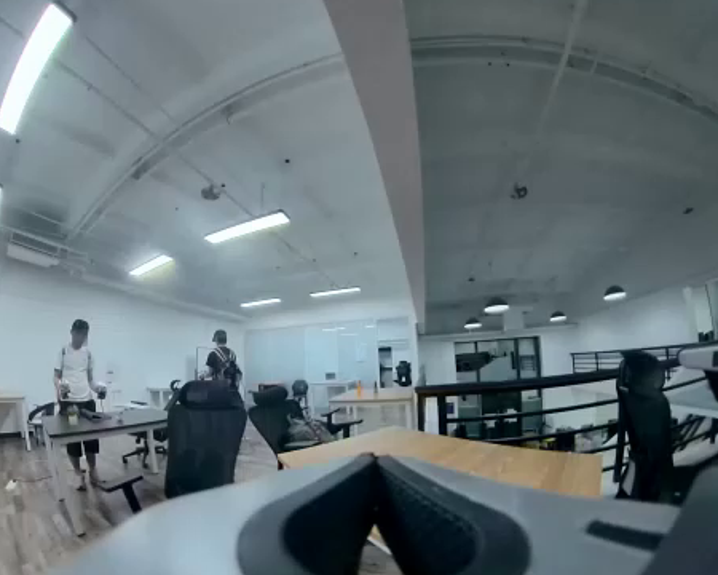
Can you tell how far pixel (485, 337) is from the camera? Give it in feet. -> 20.7 ft
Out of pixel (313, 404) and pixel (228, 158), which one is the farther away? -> Pixel (313, 404)
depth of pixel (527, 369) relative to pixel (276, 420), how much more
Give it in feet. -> 13.8 ft
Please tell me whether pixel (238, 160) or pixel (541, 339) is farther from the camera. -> Pixel (541, 339)
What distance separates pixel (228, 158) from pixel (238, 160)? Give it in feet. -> 0.4 ft
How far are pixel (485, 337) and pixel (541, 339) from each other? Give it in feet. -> 5.9 ft
